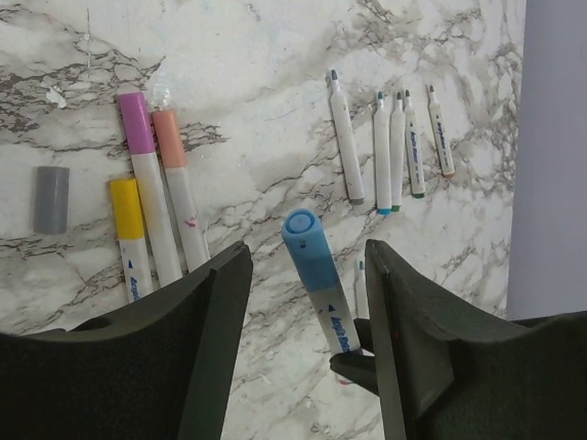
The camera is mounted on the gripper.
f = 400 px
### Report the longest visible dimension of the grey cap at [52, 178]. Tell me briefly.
Best guess, 3.1 cm.

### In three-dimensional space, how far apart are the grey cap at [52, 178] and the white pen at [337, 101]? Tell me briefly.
Around 19.8 cm.

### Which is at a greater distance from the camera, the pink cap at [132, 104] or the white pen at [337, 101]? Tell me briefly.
Farther: the white pen

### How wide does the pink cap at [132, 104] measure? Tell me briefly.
Somewhere near 1.3 cm.

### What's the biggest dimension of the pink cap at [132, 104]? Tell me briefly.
About 3.0 cm.

